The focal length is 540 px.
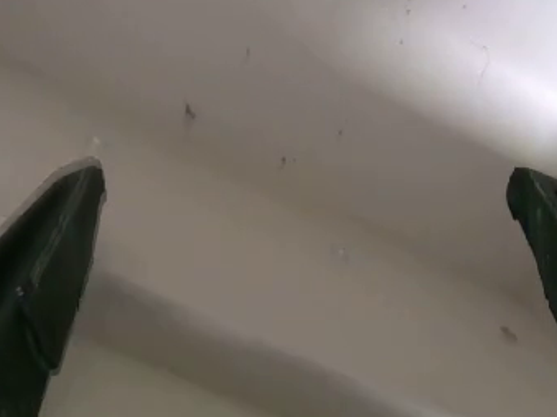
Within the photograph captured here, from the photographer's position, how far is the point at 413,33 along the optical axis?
23.6 centimetres

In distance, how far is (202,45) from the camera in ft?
0.777

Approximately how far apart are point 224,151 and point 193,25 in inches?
2.28

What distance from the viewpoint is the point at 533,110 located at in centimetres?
24.7

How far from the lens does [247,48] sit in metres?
0.238

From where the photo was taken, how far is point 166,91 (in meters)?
0.242

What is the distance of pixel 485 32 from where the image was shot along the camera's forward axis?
0.236m

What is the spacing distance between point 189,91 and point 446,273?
0.148 metres

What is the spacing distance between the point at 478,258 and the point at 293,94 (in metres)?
0.120

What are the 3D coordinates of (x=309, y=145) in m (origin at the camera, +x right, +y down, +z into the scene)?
(0.014, -0.030, 0.250)

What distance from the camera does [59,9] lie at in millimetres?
231

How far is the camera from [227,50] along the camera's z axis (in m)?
0.238

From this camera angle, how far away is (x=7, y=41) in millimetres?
234

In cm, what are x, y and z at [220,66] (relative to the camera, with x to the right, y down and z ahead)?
(-2.6, -6.4, 24.0)

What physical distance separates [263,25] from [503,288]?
170 mm

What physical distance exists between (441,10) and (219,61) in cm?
10.0

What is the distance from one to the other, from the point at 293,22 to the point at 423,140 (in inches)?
3.16

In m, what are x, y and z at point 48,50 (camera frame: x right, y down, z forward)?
(-0.103, -0.071, 0.236)
